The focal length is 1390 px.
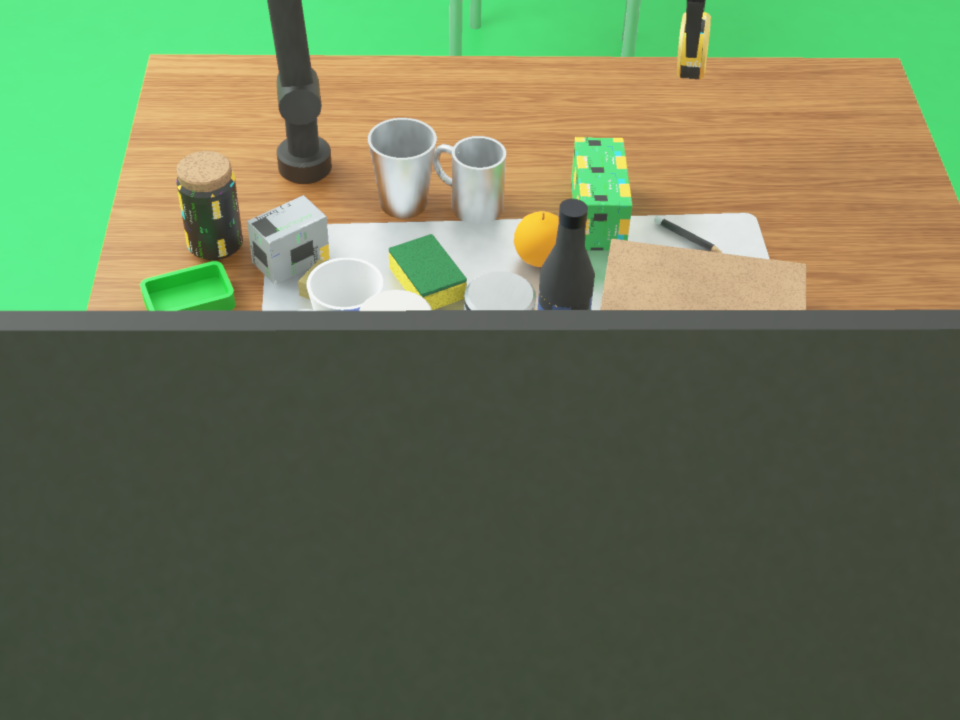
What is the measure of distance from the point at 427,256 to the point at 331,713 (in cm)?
58.6

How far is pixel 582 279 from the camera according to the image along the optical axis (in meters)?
1.493

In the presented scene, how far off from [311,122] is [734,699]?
2.947 feet

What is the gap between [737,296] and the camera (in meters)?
1.617

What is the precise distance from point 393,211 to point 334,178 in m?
0.115

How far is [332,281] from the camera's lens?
161.0 centimetres

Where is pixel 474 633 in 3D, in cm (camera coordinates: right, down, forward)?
(-0.5, 24.6, 125.0)

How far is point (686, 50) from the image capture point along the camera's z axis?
1.753m

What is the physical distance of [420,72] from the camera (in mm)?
2017

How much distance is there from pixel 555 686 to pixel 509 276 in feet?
1.761

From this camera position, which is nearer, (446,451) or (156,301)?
(446,451)

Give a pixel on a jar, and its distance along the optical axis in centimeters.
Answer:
(209,205), 165.5 centimeters

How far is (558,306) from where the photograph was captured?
4.963ft

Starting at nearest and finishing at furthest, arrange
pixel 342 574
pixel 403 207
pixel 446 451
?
pixel 446 451
pixel 342 574
pixel 403 207

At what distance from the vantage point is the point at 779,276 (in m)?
1.643

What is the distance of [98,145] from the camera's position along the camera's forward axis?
3.102 metres

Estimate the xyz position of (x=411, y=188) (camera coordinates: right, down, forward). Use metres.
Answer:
(-0.086, -0.216, 1.746)

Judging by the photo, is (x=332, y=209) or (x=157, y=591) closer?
(x=157, y=591)
